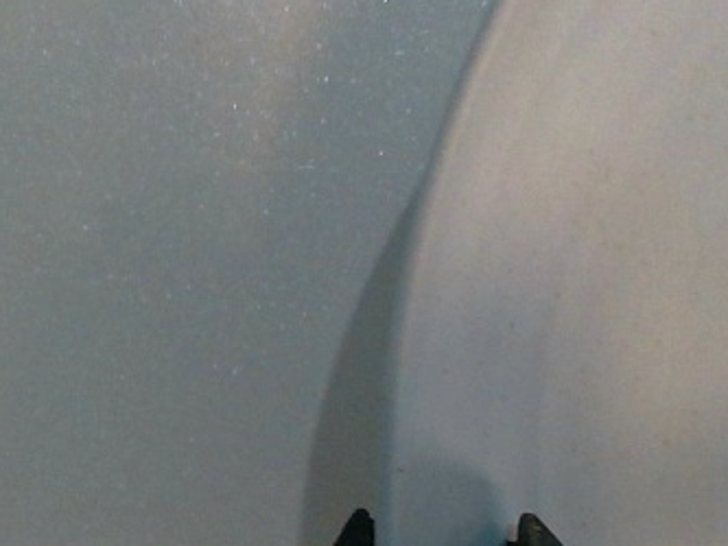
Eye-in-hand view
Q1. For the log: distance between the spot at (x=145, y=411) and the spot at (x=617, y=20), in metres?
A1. 0.070

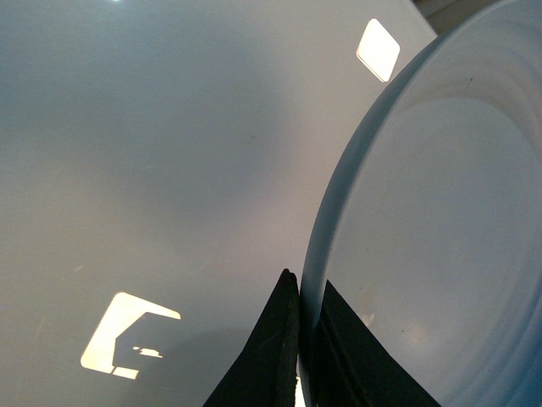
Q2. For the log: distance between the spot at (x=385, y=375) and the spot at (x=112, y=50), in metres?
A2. 0.325

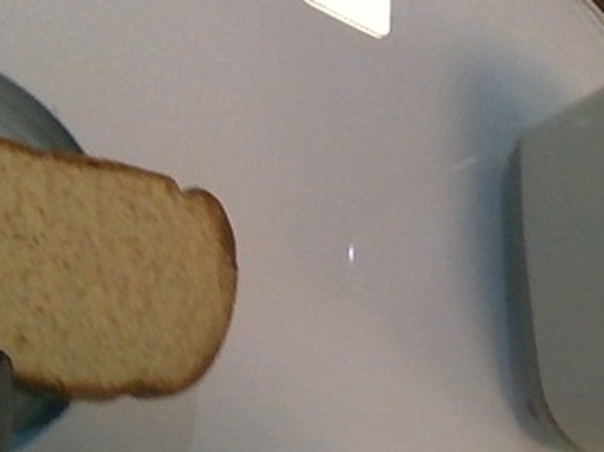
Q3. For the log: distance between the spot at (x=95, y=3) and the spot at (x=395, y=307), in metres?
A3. 0.260

